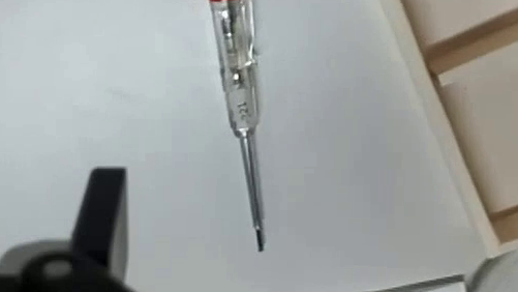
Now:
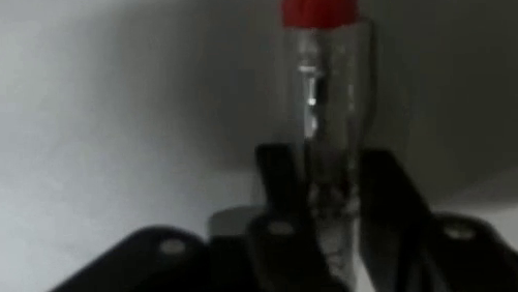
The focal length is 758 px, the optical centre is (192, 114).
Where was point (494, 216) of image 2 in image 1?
[325, 101]
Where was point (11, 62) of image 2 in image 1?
out of view
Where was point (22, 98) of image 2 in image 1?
[102, 12]
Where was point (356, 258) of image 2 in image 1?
[253, 109]
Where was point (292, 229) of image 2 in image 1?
on the gripper
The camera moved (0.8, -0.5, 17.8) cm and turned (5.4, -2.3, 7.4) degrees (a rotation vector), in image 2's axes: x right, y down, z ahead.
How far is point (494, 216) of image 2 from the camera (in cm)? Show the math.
In image 1: (325, 101)
Lens distortion: small
With the camera's turn undone = (325, 101) rotated by (-5.4, 2.3, -7.4) degrees = (359, 153)
Disparity in x = 359 - 494 = -135 px
Pixels from centre = 359 - 192 = 167 px
Depth = (focal length · move right - pixels from centre · move ahead) / disparity = (758 · 0.8 - 167 · 17.8) / (-135) = (606.4 - 2972.6) / (-135) = -2366.2 / (-135) = 17.5 cm
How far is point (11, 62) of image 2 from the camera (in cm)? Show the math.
In image 1: out of view, so can't triangulate
Depth by eye ≈ 16.7 cm
